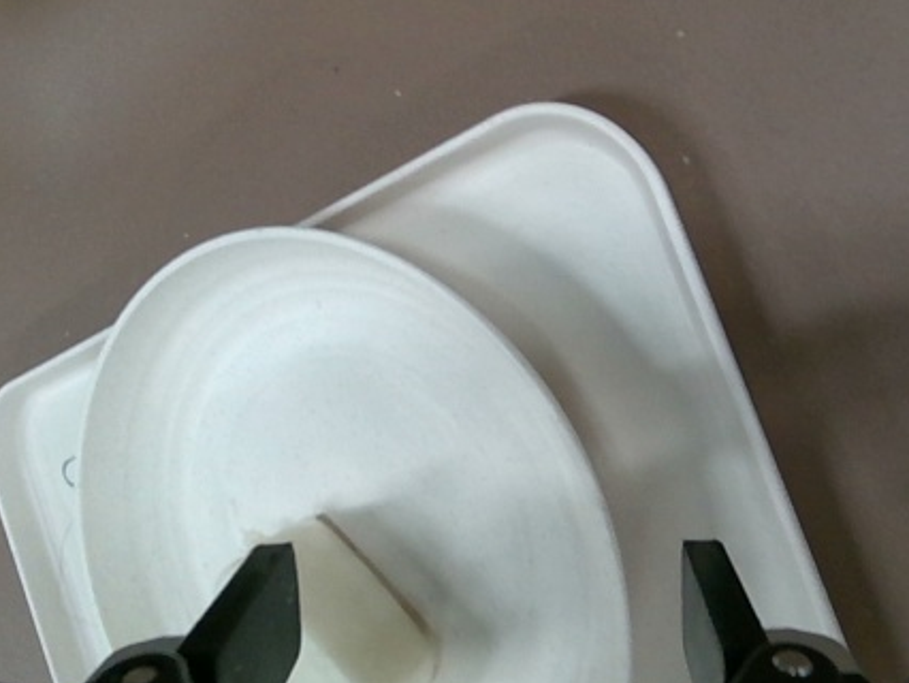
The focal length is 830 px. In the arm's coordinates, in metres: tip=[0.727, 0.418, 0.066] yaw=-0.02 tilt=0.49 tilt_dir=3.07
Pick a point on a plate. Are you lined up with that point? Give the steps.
Plate: pixel (293, 378)
Spot straight below the gripper: (599, 484)
Error right in the image ≈ -0.102 m
Error up in the image ≈ 0.019 m
Image right, in the arm's axes = (cos(yaw), sin(yaw)) = (cos(-0.02), sin(-0.02)) = (1.000, -0.020)
Image up, in the arm's axes = (-sin(yaw), cos(yaw)) = (0.020, 1.000)
Move = error right × image right + error up × image up = -0.102 × (1.000, -0.020) + 0.019 × (0.020, 1.000) = (-0.102, 0.021) m
Goal = tip + move = (0.727, 0.418) + (-0.102, 0.021) = (0.625, 0.439) m
Length of the move = √((-0.102)² + 0.021²) = 0.104 m
Lined up (within 0.02 m)? 0.104 ≥ 0.02, so no
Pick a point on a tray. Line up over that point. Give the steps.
Tray: pixel (540, 212)
Spot straight below the gripper: (599, 484)
Error right in the image ≈ -0.016 m
Error up in the image ≈ 0.070 m
Image right, in the arm's axes = (cos(yaw), sin(yaw)) = (cos(-0.02), sin(-0.02)) = (1.000, -0.020)
Image up, in the arm's axes = (-sin(yaw), cos(yaw)) = (0.020, 1.000)
Move = error right × image right + error up × image up = -0.016 × (1.000, -0.020) + 0.070 × (0.020, 1.000) = (-0.015, 0.070) m
Goal = tip + move = (0.727, 0.418) + (-0.015, 0.070) = (0.712, 0.488) m
Length of the move = √((-0.015)² + 0.070²) = 0.072 m
Lined up before moving (within 0.02 m)? 0.072 ≥ 0.02, so no
